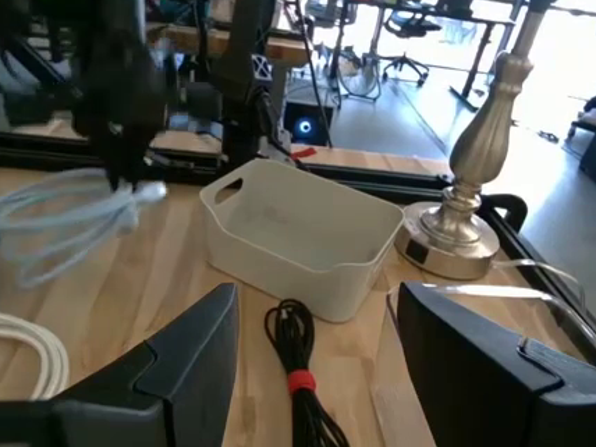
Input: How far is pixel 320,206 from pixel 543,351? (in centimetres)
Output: 46.9 cm
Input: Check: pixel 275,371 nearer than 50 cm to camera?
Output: Yes
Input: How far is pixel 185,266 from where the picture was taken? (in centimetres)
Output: 49.1 cm
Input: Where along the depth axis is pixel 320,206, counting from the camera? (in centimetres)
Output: 53.9 cm
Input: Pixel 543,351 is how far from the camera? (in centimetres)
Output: 7.2 cm
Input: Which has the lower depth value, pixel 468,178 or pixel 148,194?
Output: Pixel 148,194
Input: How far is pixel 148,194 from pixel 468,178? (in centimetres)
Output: 35.3 cm
